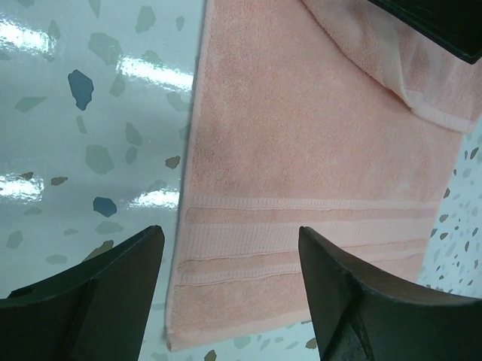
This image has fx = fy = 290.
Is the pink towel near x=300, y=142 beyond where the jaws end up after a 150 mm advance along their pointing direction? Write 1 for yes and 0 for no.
0

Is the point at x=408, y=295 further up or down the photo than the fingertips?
down

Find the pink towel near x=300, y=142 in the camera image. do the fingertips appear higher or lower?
lower

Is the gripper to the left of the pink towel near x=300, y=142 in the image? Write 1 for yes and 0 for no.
1

